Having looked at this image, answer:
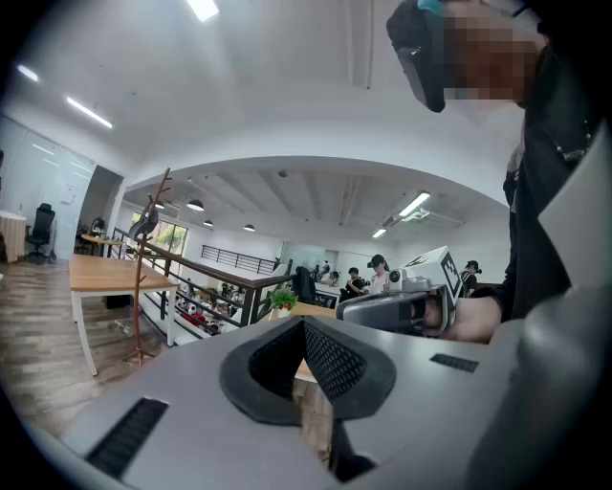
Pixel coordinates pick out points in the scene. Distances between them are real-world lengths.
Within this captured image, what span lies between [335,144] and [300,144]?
32.2cm

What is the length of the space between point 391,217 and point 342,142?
122.52 inches

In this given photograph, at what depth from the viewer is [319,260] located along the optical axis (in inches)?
272.94

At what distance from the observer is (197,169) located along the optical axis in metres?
1.597

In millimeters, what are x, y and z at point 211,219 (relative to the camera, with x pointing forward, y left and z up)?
(7502, 5336, 1514)

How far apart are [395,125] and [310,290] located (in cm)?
253.8

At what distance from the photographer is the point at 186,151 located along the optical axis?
1.607 meters

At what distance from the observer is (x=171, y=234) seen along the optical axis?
6173 mm

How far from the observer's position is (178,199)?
5.132m

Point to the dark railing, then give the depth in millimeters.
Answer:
[221,278], 1240 millimeters

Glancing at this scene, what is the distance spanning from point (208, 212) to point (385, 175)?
28.897 feet

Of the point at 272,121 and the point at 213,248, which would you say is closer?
the point at 272,121

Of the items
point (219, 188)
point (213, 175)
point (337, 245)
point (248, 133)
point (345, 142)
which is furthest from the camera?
point (337, 245)

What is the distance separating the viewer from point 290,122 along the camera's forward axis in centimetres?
125.5

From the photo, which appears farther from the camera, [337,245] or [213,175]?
[337,245]

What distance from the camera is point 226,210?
728.6 cm

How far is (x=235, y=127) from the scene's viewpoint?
1420 millimetres

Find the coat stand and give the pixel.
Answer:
[138, 286]

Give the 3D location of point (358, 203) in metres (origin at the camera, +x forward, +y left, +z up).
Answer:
(4.366, -1.731, 1.356)
